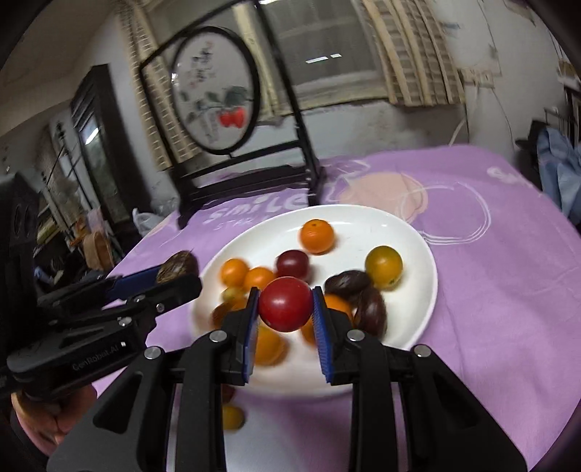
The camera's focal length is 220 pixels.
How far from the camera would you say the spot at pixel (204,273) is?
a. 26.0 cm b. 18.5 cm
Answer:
a
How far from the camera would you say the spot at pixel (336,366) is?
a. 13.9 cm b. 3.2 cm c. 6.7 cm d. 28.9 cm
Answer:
c
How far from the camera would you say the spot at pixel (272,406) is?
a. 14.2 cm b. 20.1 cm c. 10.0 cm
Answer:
a
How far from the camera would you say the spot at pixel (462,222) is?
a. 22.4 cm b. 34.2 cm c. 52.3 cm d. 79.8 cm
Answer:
a
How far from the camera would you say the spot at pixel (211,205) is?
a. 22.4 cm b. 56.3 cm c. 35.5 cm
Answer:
b
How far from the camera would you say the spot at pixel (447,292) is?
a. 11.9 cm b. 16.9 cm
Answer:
b
